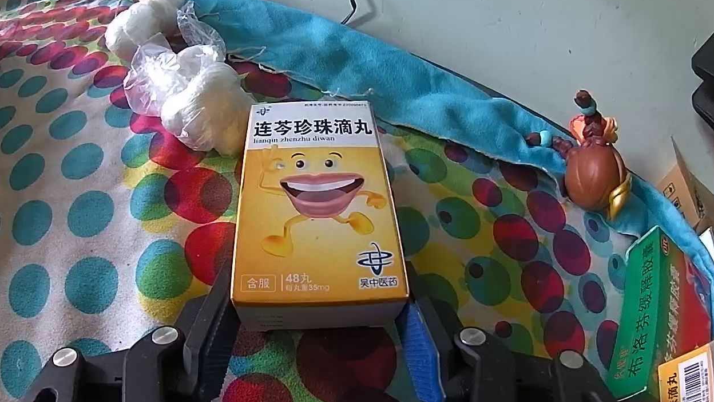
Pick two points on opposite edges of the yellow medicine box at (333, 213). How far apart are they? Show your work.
True span ≈ 5.1 cm
Edge pixels: (237, 218), (394, 210)
Span in pixels = √((394 − 237)² + (218 − 210)²) = 157 px
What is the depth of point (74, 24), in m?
0.236
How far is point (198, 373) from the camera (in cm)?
6.8
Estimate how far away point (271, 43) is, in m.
0.228
